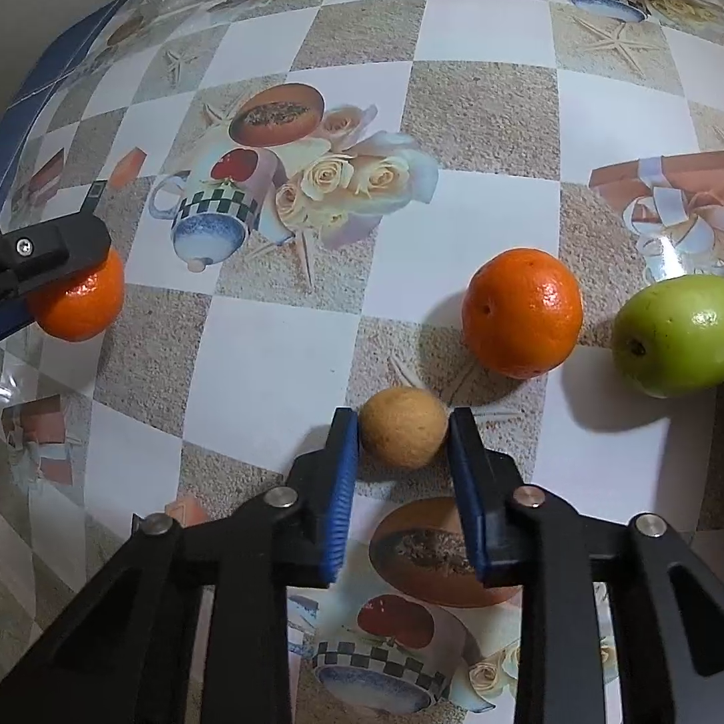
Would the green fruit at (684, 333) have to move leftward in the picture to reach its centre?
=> Yes
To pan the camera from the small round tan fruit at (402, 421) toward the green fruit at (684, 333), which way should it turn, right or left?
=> Right
